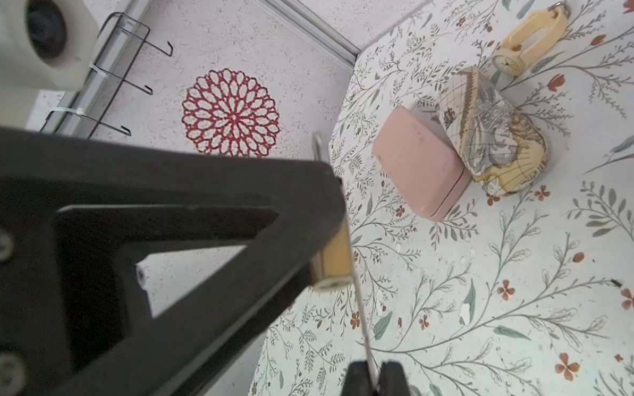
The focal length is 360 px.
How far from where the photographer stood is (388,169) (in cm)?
40.6

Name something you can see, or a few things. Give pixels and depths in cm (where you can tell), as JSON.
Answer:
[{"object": "box", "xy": [419, 167], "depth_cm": 35.4}, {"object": "watch", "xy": [530, 40], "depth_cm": 30.7}, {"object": "pouch", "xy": [493, 134], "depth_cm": 27.1}, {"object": "key", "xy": [362, 321]}]

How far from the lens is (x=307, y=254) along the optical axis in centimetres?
8.2

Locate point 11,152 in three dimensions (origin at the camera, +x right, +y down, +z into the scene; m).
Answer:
(-0.054, -0.008, 0.074)

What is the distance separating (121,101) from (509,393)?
0.630 metres

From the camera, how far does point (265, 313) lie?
0.326 ft

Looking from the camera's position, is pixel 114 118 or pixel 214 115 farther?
pixel 214 115

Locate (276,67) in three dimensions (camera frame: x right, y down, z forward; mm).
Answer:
(-76, -246, 727)

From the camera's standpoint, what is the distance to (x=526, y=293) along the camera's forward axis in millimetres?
239

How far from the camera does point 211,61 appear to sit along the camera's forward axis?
675 mm

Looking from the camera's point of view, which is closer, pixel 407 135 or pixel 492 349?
pixel 492 349

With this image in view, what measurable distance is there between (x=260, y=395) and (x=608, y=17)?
59.5 centimetres

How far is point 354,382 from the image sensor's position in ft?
0.279

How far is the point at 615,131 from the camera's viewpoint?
8.58 inches

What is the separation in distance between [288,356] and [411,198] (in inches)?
11.59

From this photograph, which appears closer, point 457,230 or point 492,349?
point 492,349

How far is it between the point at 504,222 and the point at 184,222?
26.0 centimetres

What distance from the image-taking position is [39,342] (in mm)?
72
